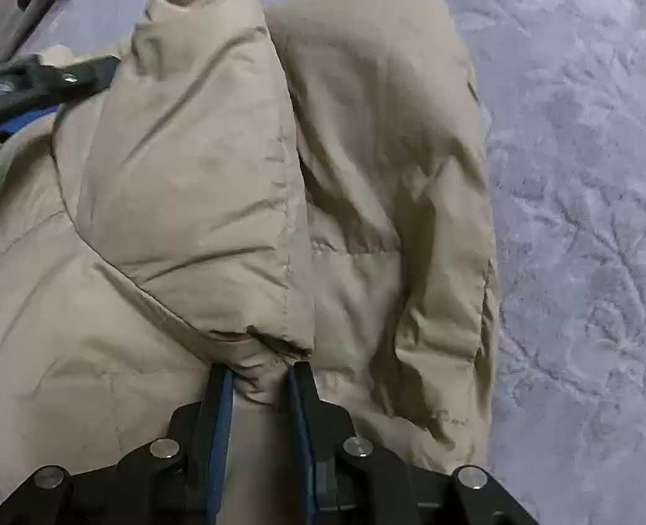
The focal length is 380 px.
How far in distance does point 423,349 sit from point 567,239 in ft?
0.306

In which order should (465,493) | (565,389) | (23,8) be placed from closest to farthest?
(465,493)
(565,389)
(23,8)

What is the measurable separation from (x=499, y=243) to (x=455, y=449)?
9.1cm

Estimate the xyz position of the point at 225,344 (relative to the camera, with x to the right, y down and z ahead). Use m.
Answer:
(-0.028, 0.024, 0.106)

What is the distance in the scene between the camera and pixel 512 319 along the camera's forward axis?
0.503 ft

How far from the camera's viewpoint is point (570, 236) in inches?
5.71

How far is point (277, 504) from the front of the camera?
9.4 centimetres

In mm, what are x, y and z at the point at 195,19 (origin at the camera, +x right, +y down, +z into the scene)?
(-43, -92, 115)

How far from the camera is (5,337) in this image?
10.3 cm

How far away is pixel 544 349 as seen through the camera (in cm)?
14.6

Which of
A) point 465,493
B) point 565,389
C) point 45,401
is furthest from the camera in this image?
point 565,389

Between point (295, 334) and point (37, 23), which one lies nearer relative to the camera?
point (295, 334)

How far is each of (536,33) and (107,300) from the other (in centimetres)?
22.0

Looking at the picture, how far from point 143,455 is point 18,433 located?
76 mm

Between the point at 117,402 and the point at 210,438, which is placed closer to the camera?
the point at 210,438

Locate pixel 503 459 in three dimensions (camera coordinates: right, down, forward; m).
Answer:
(0.088, 0.088, 0.144)

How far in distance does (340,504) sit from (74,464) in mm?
93

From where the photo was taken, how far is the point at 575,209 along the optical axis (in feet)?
0.472

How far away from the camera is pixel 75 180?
0.125 meters

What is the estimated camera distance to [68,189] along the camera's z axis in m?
0.125

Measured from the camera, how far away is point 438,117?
0.118 m

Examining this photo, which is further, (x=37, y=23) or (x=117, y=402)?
(x=37, y=23)

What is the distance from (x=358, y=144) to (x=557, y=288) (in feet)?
0.355
